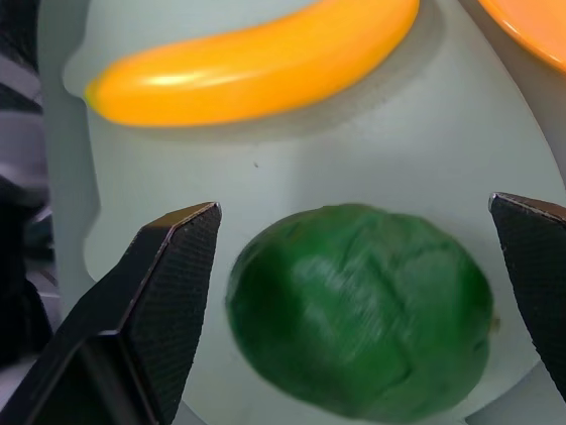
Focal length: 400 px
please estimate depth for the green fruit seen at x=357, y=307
It's roughly 8.2 centimeters from the lens.
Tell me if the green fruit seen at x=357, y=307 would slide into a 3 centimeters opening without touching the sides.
No.
